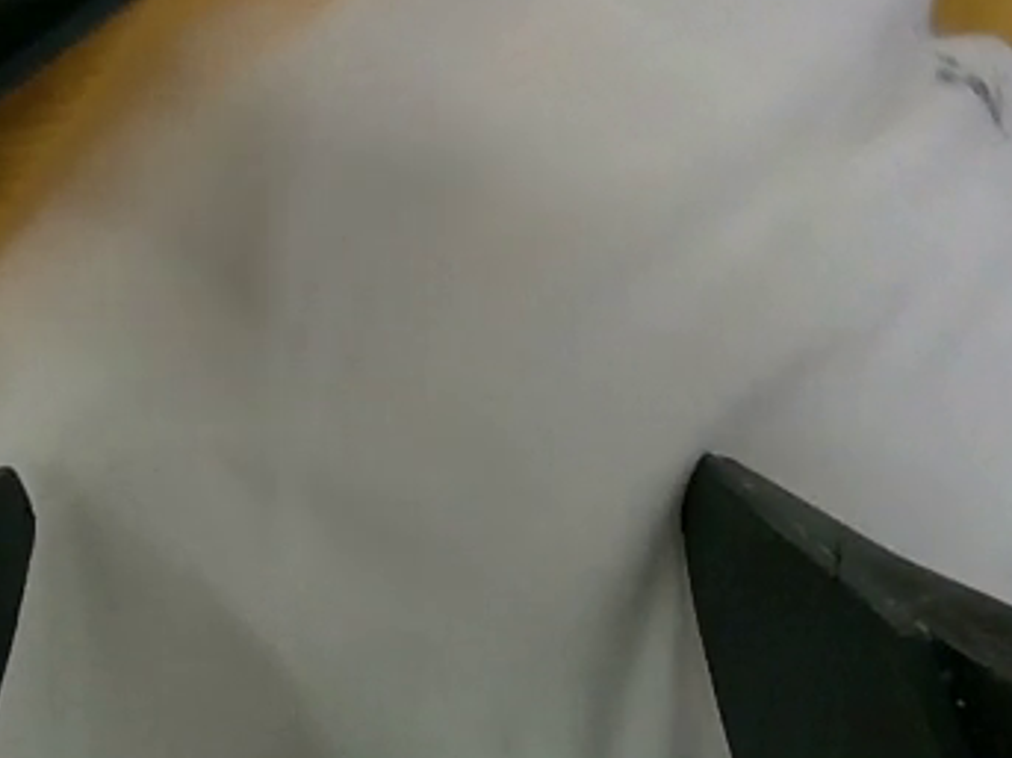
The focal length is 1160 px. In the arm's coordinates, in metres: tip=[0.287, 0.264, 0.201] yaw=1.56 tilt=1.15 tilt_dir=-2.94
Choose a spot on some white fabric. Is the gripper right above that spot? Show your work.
White fabric: pixel (420, 390)
Going straight down, the gripper lands at: (352, 477)
Gap right in the image: about 0.010 m
Gap up in the image: about 0.011 m
Image right, in the arm's axes = (cos(yaw), sin(yaw)) = (cos(1.56), sin(1.56)) = (0.011, 1.000)
Image up, in the arm's axes = (-sin(yaw), cos(yaw)) = (-1.000, 0.011)
Move = gap right * image right + gap up * image up = 0.010 * (0.011, 1.000) + 0.011 * (-1.000, 0.011) = (-0.011, 0.010) m
Target = tip + move = (0.287, 0.264) + (-0.011, 0.010) = (0.276, 0.274) m
Length of the move = sqrt((-0.011)^2 + 0.010^2) = 0.015 m
Lined up (within 0.02 m)? 0.015 < 0.02, so yes
